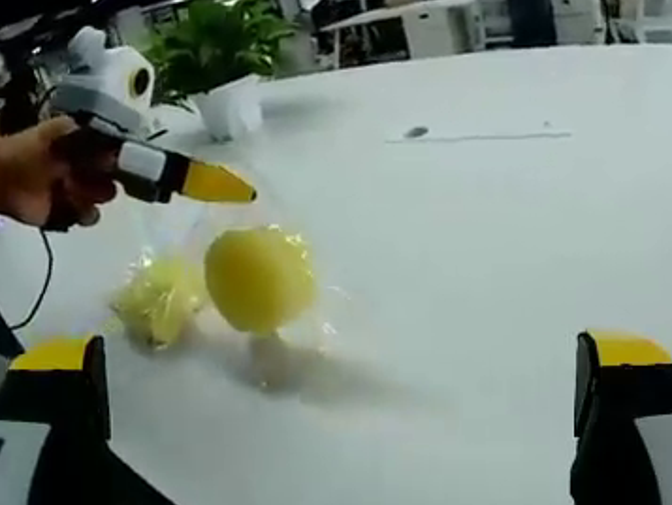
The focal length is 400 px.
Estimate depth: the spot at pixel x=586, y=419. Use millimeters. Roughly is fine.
76
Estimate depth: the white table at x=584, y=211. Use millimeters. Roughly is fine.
347
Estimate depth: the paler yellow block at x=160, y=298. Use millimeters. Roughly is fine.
358
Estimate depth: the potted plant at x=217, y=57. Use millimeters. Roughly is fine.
723
